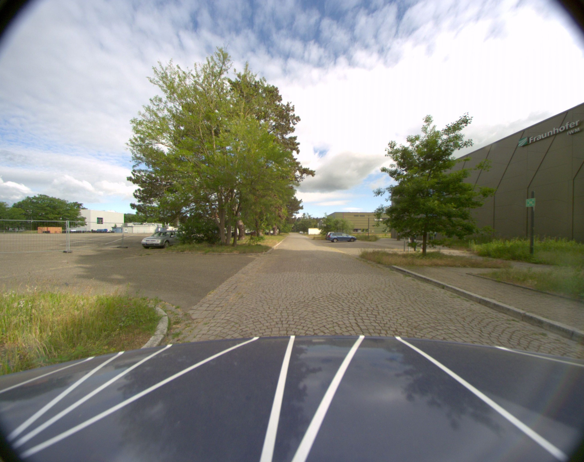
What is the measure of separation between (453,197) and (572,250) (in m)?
9.48

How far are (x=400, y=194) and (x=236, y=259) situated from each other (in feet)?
31.5

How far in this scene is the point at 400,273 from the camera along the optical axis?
8171 millimetres

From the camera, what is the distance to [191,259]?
11.8m

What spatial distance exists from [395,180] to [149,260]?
13461mm

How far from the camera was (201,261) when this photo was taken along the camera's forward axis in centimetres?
1088

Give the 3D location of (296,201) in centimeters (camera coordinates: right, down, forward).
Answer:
(69, -712, 4613)

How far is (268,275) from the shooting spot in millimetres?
7676

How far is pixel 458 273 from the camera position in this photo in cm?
777

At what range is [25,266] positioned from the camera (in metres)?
8.81

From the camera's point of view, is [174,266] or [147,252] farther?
[147,252]

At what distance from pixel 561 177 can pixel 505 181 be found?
13.2 ft

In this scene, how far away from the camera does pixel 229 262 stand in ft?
35.8

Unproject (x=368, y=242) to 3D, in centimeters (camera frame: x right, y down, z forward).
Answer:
(1059, 132, 2881)

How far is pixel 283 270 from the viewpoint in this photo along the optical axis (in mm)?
8719

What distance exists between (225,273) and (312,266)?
3951mm

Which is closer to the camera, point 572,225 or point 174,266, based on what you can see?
point 174,266

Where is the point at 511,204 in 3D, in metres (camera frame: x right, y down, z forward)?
(19.17, -2.48, 17.99)

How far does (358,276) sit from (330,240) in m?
24.0

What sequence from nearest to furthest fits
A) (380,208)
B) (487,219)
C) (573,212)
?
(380,208) → (573,212) → (487,219)

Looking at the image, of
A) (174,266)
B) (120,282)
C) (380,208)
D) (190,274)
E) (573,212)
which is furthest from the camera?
(573,212)

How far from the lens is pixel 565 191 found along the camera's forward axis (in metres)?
14.5
